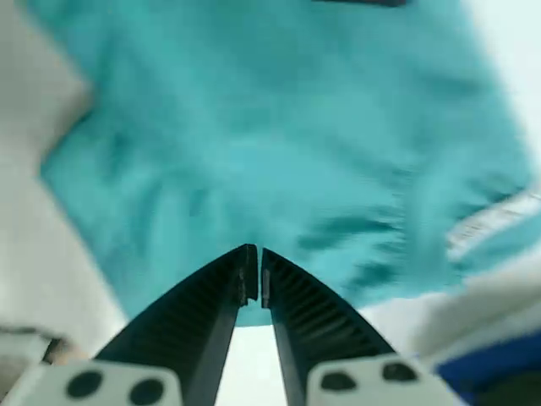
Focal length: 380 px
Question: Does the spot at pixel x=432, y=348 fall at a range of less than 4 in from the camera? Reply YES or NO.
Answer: NO

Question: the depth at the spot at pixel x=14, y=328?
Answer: 8.5 in

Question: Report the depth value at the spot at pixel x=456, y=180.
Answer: 6.8 in

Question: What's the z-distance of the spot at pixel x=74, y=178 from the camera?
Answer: 6.9 in

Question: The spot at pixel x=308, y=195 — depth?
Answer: 6.9 in

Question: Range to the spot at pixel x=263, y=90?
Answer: 6.1 in

